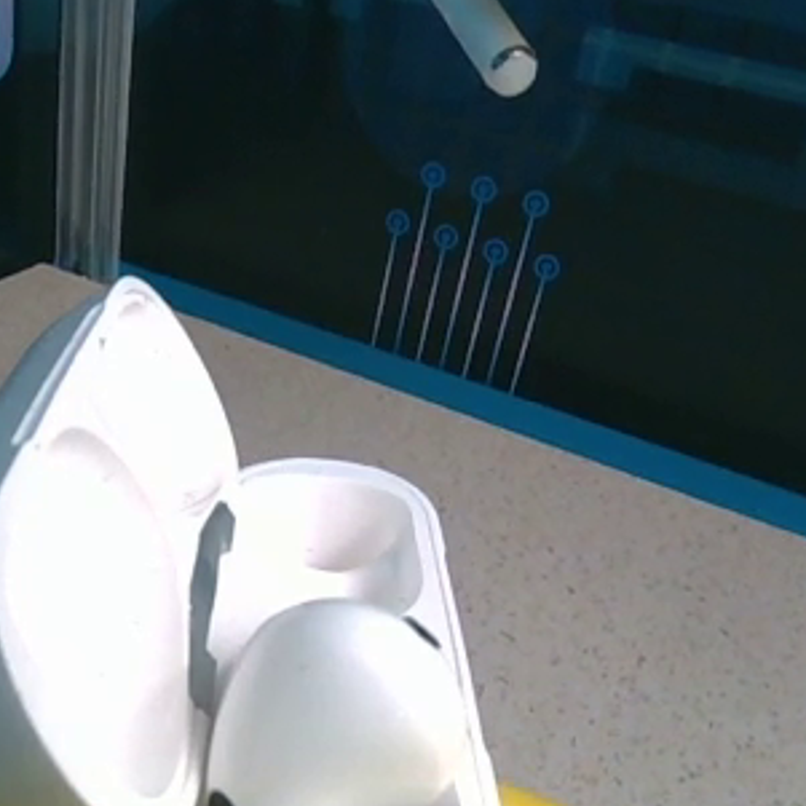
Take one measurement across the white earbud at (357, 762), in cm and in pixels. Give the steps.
Real span ≈ 1.4 cm
Edges: (216, 727), (447, 785)
Span in pixels = √((447 - 216)² + (785 - 727)²) = 238 px
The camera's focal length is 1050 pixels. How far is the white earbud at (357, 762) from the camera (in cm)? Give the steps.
Depth = focal length · real span / span in pixels = 1050 · 1.4 / 238 = 6.2 cm
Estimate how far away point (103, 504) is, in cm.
6.6
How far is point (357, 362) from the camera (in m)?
0.770
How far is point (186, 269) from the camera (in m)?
0.836
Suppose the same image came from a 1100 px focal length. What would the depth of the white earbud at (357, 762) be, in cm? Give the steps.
Depth = focal length · real span / span in pixels = 1100 · 1.4 / 238 = 6.5 cm
